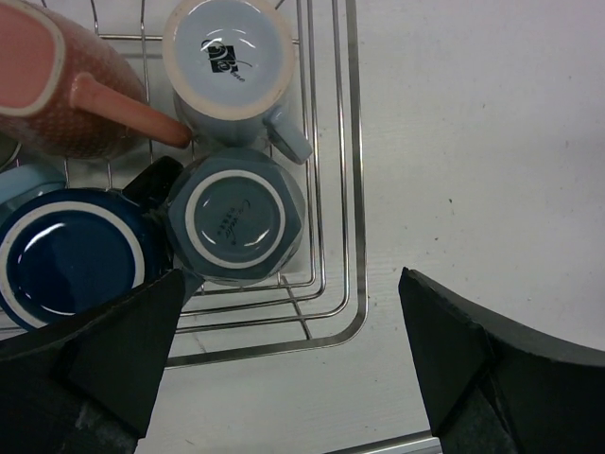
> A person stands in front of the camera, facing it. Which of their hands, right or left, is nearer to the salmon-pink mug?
Right.
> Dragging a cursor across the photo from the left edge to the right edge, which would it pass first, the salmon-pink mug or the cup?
The salmon-pink mug.
